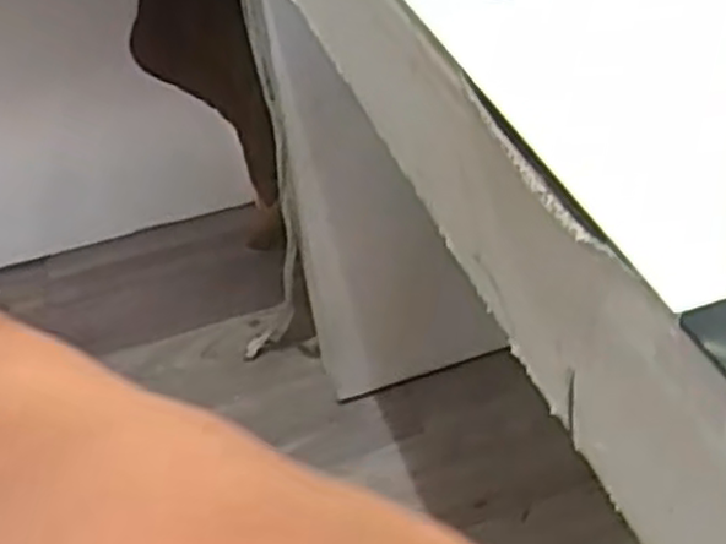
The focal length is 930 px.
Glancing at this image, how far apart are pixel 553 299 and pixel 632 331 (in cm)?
5.9

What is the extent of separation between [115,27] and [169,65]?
91 millimetres

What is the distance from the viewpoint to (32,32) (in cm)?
128.8

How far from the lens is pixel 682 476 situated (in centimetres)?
28.3

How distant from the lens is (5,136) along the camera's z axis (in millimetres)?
1365

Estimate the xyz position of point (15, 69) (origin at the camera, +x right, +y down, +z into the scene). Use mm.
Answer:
(-479, -281, 1312)

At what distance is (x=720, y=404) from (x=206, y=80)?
1.139 m

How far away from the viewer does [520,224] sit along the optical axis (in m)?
0.359

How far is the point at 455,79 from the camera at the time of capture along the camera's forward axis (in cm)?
38.8

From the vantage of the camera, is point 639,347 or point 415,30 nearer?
point 639,347

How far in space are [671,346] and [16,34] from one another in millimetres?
1210

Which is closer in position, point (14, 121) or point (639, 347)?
point (639, 347)

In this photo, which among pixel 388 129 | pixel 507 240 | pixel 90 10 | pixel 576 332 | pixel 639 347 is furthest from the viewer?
pixel 90 10

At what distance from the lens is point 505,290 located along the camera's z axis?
0.409 metres

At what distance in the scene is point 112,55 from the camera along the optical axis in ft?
4.394

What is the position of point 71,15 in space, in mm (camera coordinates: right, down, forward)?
(-398, -352, 1292)

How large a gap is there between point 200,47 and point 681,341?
101.7 cm

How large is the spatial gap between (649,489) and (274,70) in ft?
2.371

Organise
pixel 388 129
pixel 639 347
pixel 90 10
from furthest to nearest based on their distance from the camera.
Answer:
pixel 90 10, pixel 388 129, pixel 639 347

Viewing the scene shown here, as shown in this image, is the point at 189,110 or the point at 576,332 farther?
the point at 189,110

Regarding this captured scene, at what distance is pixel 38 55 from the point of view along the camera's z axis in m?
1.308

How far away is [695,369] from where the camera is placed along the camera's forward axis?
0.844 feet

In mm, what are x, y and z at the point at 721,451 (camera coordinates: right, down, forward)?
(99, 50, 255)
